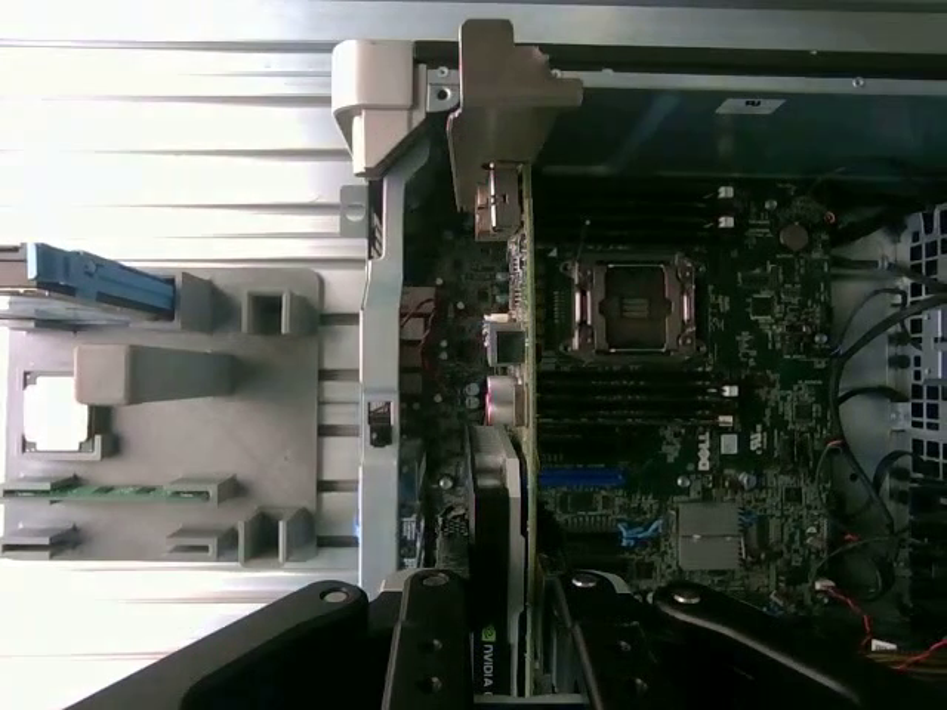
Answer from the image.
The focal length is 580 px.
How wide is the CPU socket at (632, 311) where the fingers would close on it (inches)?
Around 3 inches across.

